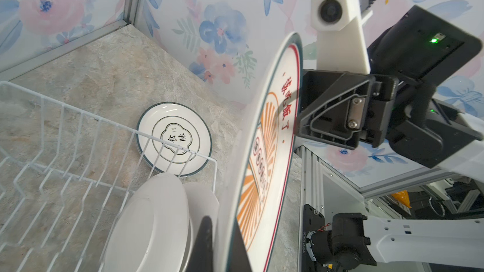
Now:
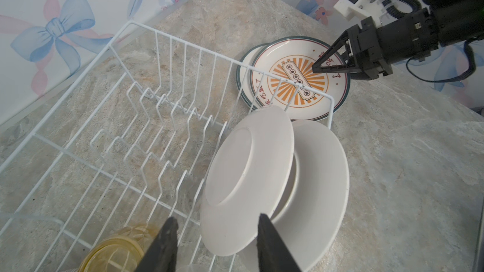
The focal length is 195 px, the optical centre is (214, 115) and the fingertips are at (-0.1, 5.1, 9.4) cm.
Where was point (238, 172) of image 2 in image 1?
[142, 251]
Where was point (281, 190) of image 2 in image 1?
[179, 263]
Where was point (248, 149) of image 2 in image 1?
[150, 224]
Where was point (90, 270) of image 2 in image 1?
out of view
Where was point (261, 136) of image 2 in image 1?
[162, 208]
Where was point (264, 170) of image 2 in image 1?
[166, 247]
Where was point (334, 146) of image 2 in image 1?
[217, 208]
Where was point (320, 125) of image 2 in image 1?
[207, 189]
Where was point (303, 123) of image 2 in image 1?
[194, 185]
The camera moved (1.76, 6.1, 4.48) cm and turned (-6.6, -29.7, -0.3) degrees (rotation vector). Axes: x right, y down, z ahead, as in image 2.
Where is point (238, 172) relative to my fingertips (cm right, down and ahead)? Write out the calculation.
Same point in image 1: (142, 251)
Lens distortion: small, but non-square pixels can throw off triangulation
Estimated depth ≈ 20.9 cm
Right of the camera ≈ 2.6 cm
Down from the camera ≈ 5.8 cm
Offset = (right, down, depth) - fingertips = (2.6, 5.8, 20.9) - (-0.1, 5.1, 9.4) = (2.7, 0.7, 11.5) cm
If I closed now, would that point be between the fingertips? no
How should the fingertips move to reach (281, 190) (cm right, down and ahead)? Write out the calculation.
Same point in image 1: (179, 263)
Lens distortion: small, but non-square pixels can throw off triangulation
Estimated depth ≈ 16.7 cm
Right of the camera ≈ 5.8 cm
Down from the camera ≈ 6.0 cm
Offset = (right, down, depth) - fingertips = (5.8, 6.0, 16.7) - (-0.1, 5.1, 9.4) = (5.9, 0.9, 7.3) cm
If I closed now, would that point be between the fingertips? no
